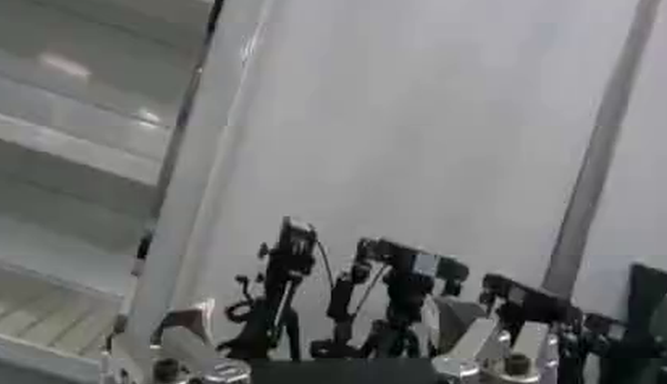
(1) So how far away from us is point (402,126) in this picture? Roughly is fine. Reply in plain English.
Solution: Point (402,126) is at a depth of 1.5 m.
(2) Say whether point (109,192) is located less than 0.82 m from the camera that shot this. Reply YES or NO.
Solution: NO
(3) camera to point (146,52) distance pls
Roughly is fine. Reply in plain English.
Solution: In camera coordinates, point (146,52) has a depth of 1.3 m.
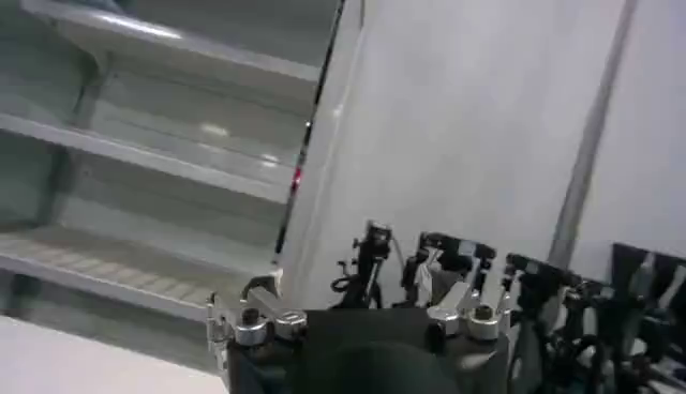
(4) So how far away from us is point (609,247) in this picture? Roughly is fine. Reply in plain English.
Solution: Point (609,247) is at a depth of 1.5 m.
(5) Say whether point (103,252) is located less than 0.5 m from the camera that shot this. Reply YES or NO.
Solution: NO
(6) camera to point (98,376) distance pls
Roughly is fine. Reply in plain English.
Solution: In camera coordinates, point (98,376) has a depth of 0.5 m.
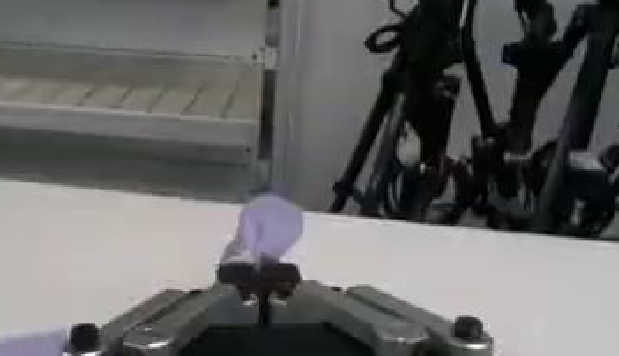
(7) So how far away from us is point (103,48) in this picture? Roughly is fine. Reply in plain English.
Solution: Point (103,48) is at a depth of 1.2 m.
(8) Say whether point (87,161) is located less than 0.9 m from the camera that shot this. Reply YES or NO.
Solution: NO
(9) camera to point (514,170) distance pls
Roughly is fine. Reply in plain English.
Solution: In camera coordinates, point (514,170) has a depth of 1.0 m.
